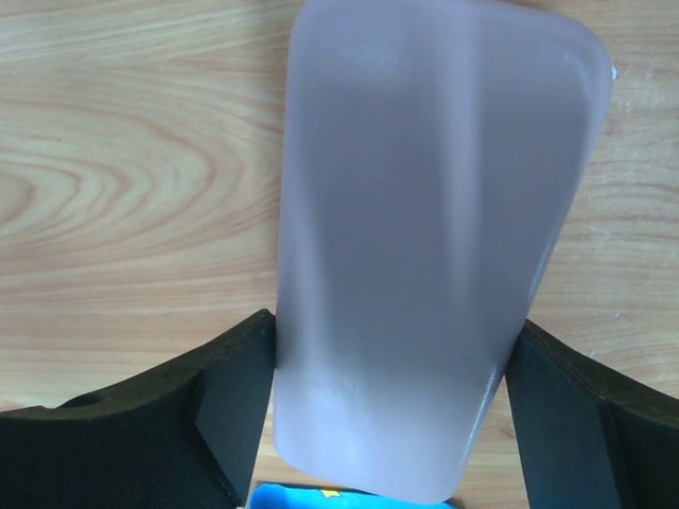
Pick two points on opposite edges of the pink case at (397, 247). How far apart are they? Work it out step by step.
Physical span ≈ 6.7 cm
Endpoints: (281, 240), (547, 257)
Span in pixels = sqrt((547 - 281)^2 + (257 - 240)^2) = 267 px
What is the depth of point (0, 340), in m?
0.20
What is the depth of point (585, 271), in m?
0.15
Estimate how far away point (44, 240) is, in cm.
16.6
